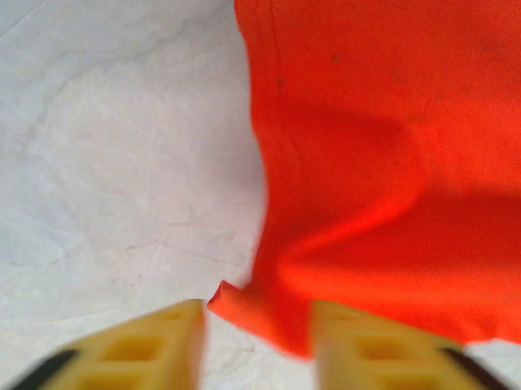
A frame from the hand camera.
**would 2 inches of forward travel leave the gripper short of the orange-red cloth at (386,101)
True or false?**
true

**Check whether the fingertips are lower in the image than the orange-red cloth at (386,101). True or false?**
true

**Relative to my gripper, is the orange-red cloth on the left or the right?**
right

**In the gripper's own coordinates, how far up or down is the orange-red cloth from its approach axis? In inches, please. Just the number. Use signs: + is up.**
1.8

